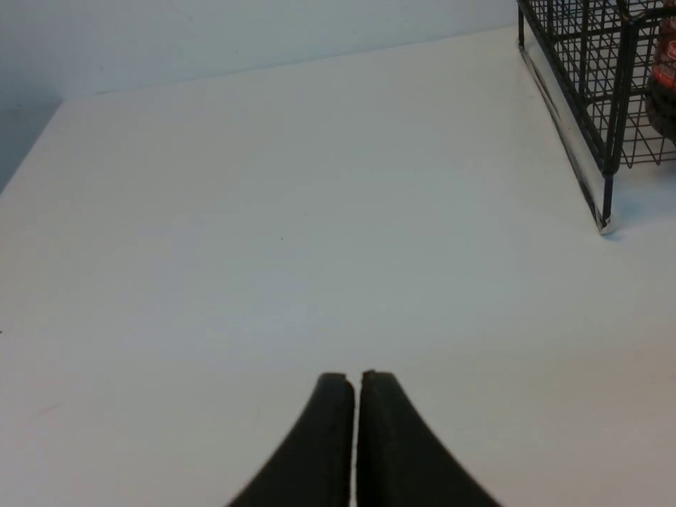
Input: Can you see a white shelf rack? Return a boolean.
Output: false
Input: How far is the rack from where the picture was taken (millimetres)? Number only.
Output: 314
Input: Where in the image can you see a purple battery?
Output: not in the image
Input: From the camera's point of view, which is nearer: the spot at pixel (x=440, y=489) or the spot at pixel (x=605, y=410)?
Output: spot at pixel (x=440, y=489)
